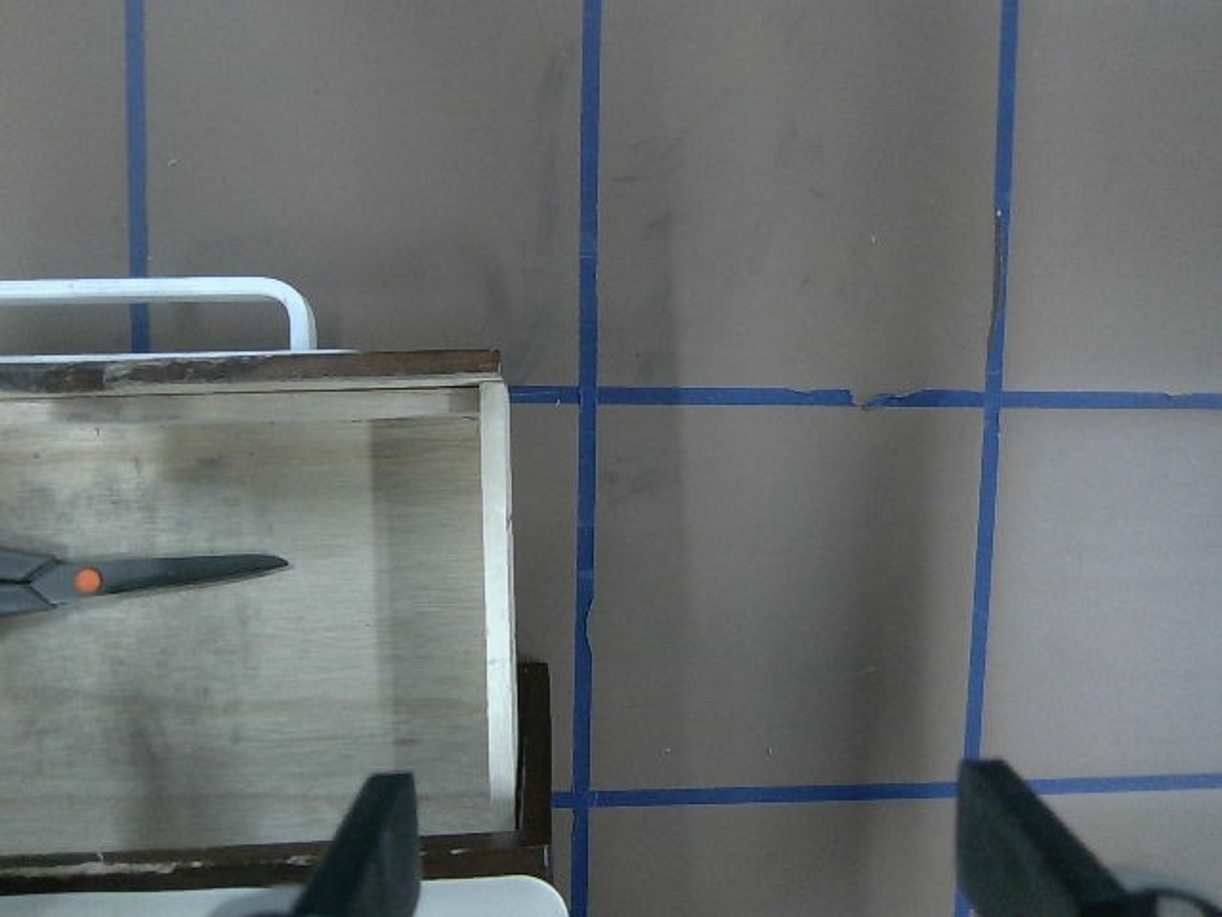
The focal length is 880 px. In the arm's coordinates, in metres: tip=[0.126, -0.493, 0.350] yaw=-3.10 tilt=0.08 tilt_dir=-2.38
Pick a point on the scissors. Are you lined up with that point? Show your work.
Scissors: pixel (35, 581)
Going straight down, the gripper lands at: (601, 535)
Error right in the picture ~ -0.246 m
Error up in the picture ~ 0.003 m
Picture right, in the arm's axes = (cos(yaw), sin(yaw)) = (cos(-3.10), sin(-3.10)) = (-0.999, -0.042)
Picture up, in the arm's axes = (-sin(yaw), cos(yaw)) = (0.042, -0.999)
Move = error right * picture right + error up * picture up = -0.246 * (-0.999, -0.042) + 0.003 * (0.042, -0.999) = (0.246, 0.007) m
Target = tip + move = (0.126, -0.493) + (0.246, 0.007) = (0.372, -0.486) m
Distance to move = sqrt(0.246**2 + 0.007**2) = 0.246 m
Lined up (within 0.02 m)? 0.246 >= 0.02, so no
